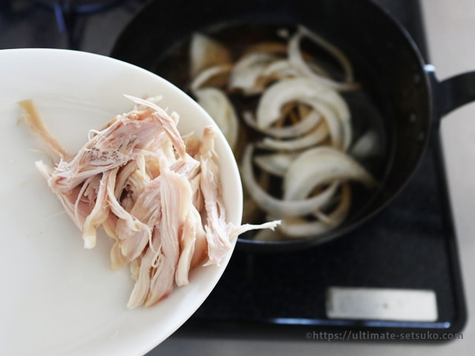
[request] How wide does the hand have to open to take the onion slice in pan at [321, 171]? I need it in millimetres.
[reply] 28 millimetres
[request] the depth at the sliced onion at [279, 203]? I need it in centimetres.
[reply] 44.9 centimetres
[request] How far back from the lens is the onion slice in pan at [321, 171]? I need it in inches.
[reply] 18.1 inches
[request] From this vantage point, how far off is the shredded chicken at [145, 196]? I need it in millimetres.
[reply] 322 millimetres
